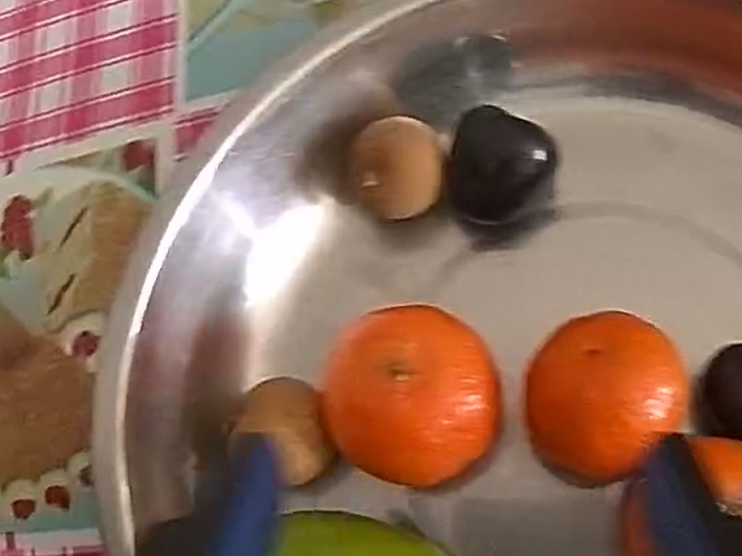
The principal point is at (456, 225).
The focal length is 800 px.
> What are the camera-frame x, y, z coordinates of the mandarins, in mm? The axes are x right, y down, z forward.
(-8, 31, 164)
